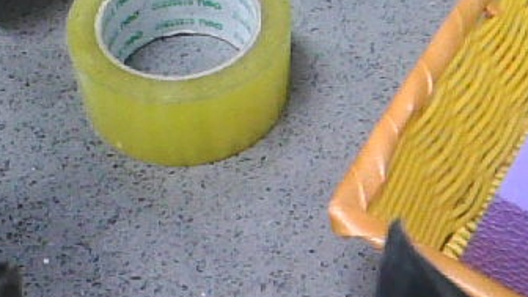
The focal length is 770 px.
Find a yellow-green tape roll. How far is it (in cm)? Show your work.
Location: (184, 120)
Edges: (71, 55), (289, 55)
Size in pixels = 289 − 71 = 218 px
Physical size ≈ 10.4 cm
Depth = focal length × physical size / size in pixels = 770 × 10.4 / 218 = 36.7 cm
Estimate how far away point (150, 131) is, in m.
0.361
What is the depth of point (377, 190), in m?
0.283
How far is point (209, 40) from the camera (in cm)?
43.8
